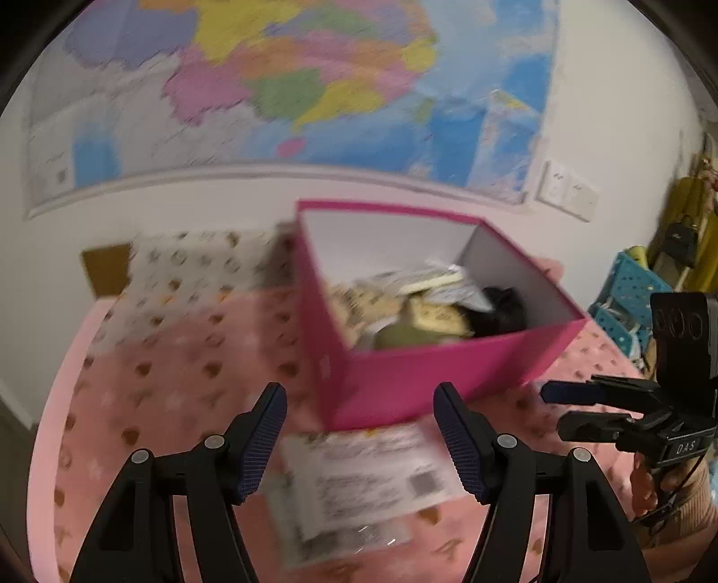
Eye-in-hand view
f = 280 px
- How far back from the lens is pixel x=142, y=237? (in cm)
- The distance between the lens and pixel x=142, y=237 is 29.1 centimetres.
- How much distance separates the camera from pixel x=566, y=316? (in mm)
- Pixel x=566, y=316 has a depth from the camera of 270 millimetres.
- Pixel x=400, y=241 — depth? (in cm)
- The z-distance from the camera to pixel x=400, y=241 is 38.8 centimetres.
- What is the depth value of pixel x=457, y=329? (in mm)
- Relative to the camera, pixel x=457, y=329 sits at a depth of 302 millimetres.
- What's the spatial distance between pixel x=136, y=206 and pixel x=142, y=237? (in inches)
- The actual distance between pixel x=136, y=206 and pixel x=142, y=237 is close to 1.9 inches.
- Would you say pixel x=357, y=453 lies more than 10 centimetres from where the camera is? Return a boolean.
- True
